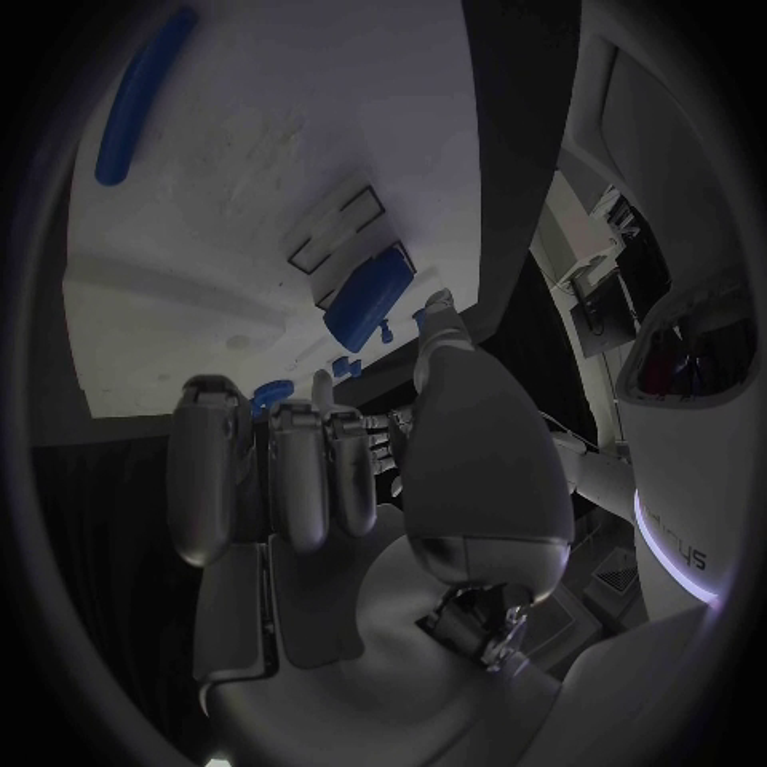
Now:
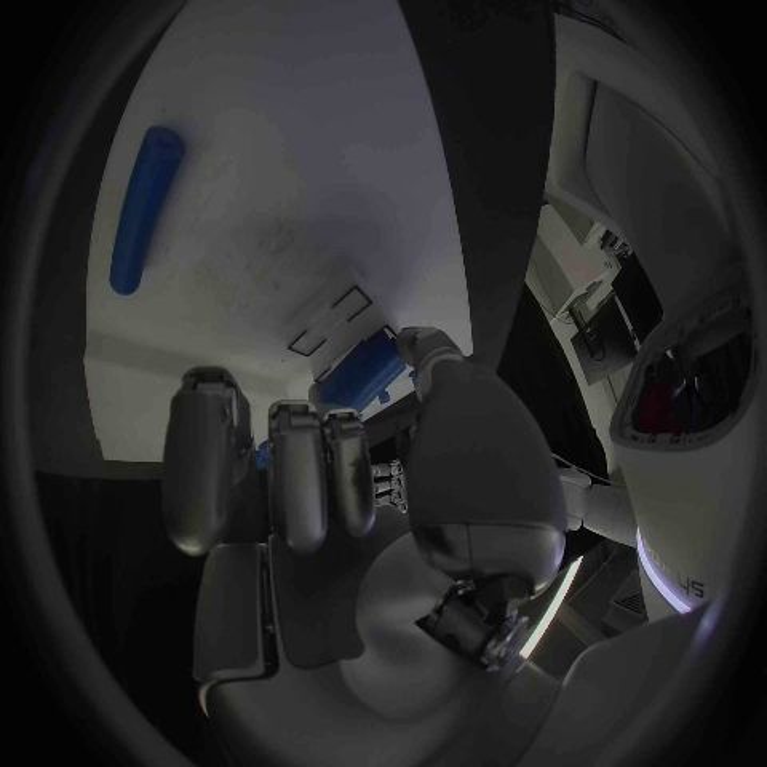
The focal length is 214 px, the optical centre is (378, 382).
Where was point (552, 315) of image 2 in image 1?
[553, 283]
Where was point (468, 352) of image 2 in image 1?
[473, 302]
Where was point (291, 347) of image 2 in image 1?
[291, 260]
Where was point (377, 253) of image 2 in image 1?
[393, 158]
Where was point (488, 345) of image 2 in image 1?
[493, 297]
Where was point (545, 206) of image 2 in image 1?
[553, 174]
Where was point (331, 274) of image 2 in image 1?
[341, 176]
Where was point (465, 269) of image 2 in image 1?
[481, 198]
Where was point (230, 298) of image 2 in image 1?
[226, 197]
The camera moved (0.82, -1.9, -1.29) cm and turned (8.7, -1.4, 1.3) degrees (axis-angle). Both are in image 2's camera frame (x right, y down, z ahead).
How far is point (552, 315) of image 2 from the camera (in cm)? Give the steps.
In image 1: (553, 283)
Lens distortion: too large to triangulate
Depth by eye ≈ 109.3 cm
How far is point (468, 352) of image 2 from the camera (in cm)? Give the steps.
In image 1: (473, 302)
Lens distortion: too large to triangulate
Depth by eye ≈ 31.9 cm
